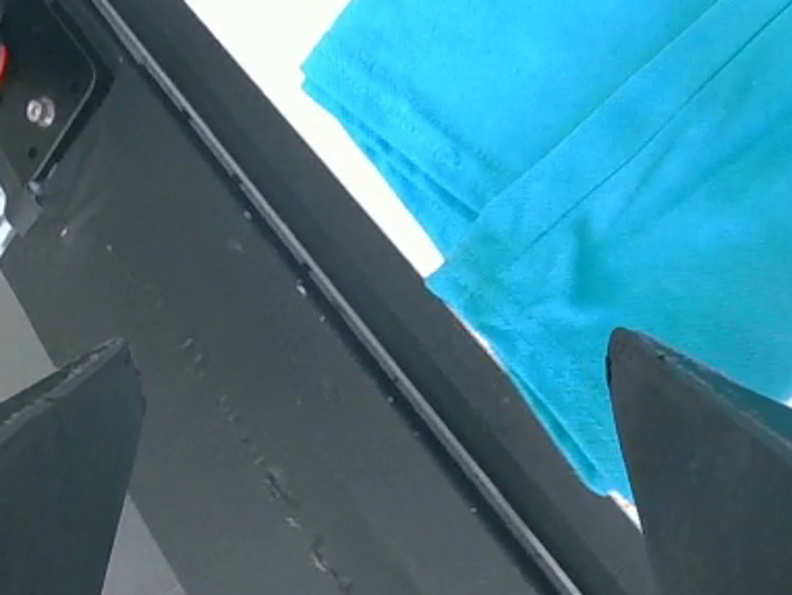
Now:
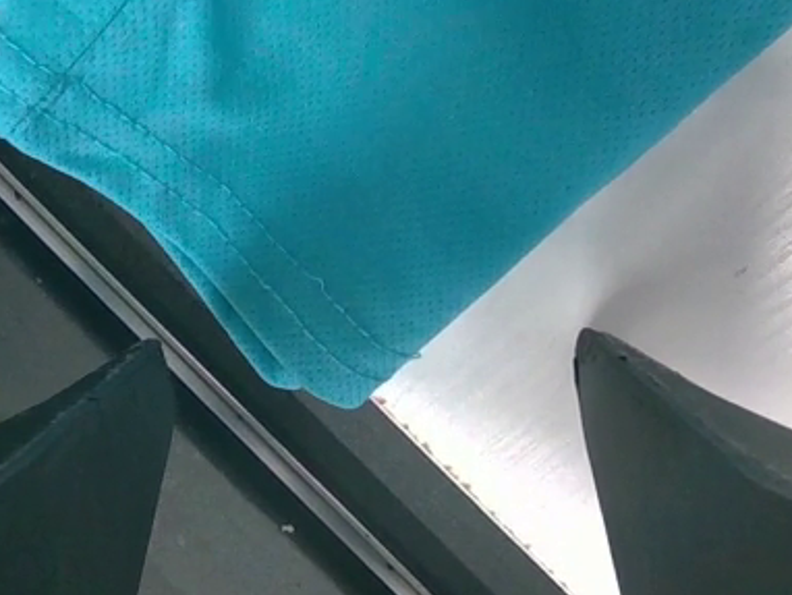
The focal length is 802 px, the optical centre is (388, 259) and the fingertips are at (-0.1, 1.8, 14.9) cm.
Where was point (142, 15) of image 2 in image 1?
[542, 249]
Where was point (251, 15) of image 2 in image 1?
[600, 256]
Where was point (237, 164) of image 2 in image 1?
[578, 343]
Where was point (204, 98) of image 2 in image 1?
[566, 301]
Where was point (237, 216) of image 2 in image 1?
[576, 375]
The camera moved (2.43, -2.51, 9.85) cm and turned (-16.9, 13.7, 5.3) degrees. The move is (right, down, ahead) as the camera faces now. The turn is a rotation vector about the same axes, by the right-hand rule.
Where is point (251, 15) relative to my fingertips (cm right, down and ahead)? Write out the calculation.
Same point in image 1: (600, 256)
Lens distortion: small
Corrected for the turn = (600, 256) rotated by (16.9, -13.7, -5.3) degrees = (395, 4)
Shift in x = 395 − 251 = 144 px
Pixels from centre = 395 − 388 = 7 px
Depth = (focal length × move right − pixels from centre × move ahead) / shift = (802 × 2.43 − 7 × 9.85) / 144 = (1948.86 − 68.95) / 144 = 1879.91 / 144 = 13.1 cm
Right of the camera = (x − centre x) × depth / focal length = (251 − 388) × 13.1 / 802 = -2.2 cm
Down from the camera = (y − centre y) × depth / focal length = (15 − 259) × 13.1 / 802 = -4.0 cm
From the fingertips = (right, down, depth) − fingertips = (-2.2, -4.0, 13.1) − (-0.1, 1.8, 14.9) = (-2.1, -5.8, -1.8) cm
Between the fingers? no
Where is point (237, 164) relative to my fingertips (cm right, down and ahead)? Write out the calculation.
Same point in image 1: (578, 343)
Lens distortion: small
Corrected for the turn = (578, 343) rotated by (16.9, -13.7, -5.3) degrees = (379, 95)
Shift in x = 379 − 237 = 142 px
Pixels from centre = 379 − 388 = -9 px
Depth = (focal length × move right − pixels from centre × move ahead) / shift = (802 × 2.43 − (-9) × 9.85) / 142 = (1948.86 − (-88.65)) / 142 = 2037.51 / 142 = 14.3 cm
Right of the camera = (x − centre x) × depth / focal length = (237 − 388) × 14.3 / 802 = -2.7 cm
Down from the camera = (y − centre y) × depth / focal length = (164 − 259) × 14.3 / 802 = -1.7 cm
From the fingertips = (right, down, depth) − fingertips = (-2.7, -1.7, 14.3) − (-0.1, 1.8, 14.9) = (-2.6, -3.5, -0.6) cm
Between the fingers? no
